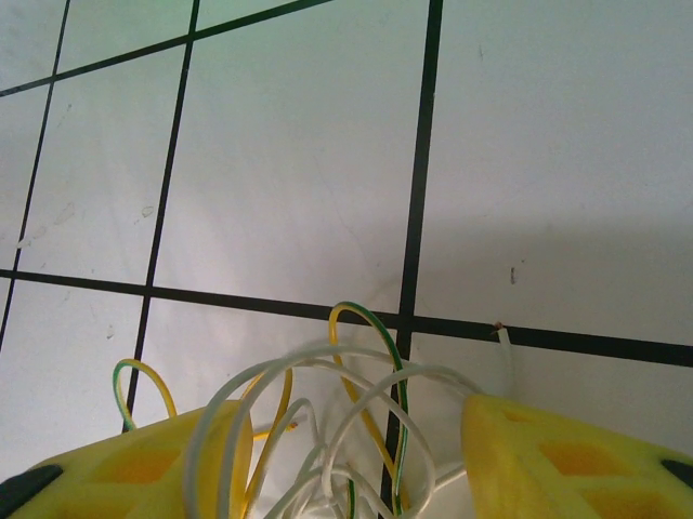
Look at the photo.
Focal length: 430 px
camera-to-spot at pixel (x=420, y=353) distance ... 10.5 centimeters.
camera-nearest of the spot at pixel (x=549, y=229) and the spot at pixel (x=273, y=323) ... The spot at pixel (x=549, y=229).
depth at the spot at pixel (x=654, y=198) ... 8.7 centimeters.
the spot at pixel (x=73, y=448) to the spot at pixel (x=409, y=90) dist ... 17.7 centimeters.
